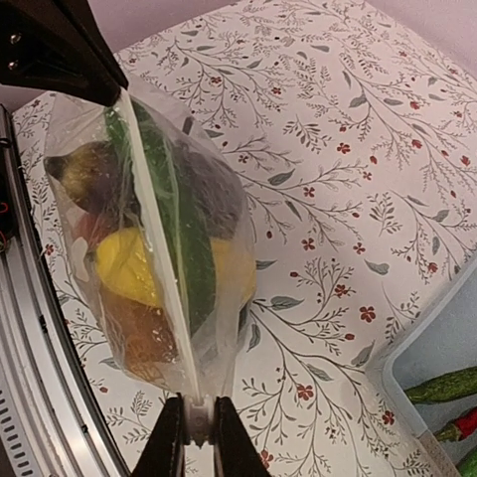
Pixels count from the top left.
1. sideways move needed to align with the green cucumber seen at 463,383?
Best guess: 241mm to the right.
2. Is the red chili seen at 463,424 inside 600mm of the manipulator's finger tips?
Yes
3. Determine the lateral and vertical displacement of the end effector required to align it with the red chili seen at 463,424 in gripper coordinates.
Go 246mm to the right and 157mm down.
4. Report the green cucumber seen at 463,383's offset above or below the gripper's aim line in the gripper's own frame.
Move 124mm down.
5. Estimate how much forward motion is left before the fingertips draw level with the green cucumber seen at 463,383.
Roughly 78mm.
